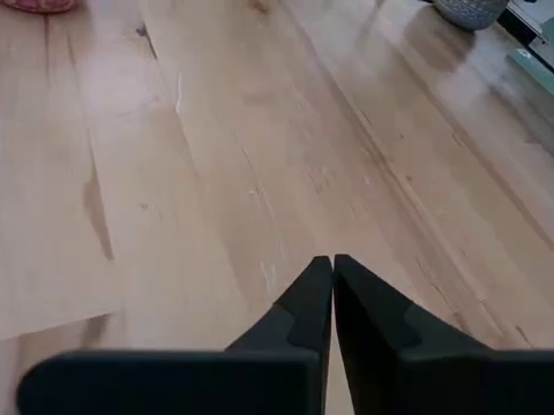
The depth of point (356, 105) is 0.273 meters.
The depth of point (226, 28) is 0.278 meters.
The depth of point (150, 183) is 0.175 meters.
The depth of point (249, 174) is 0.198 meters.
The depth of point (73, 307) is 0.134 meters.
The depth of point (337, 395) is 0.143 meters.
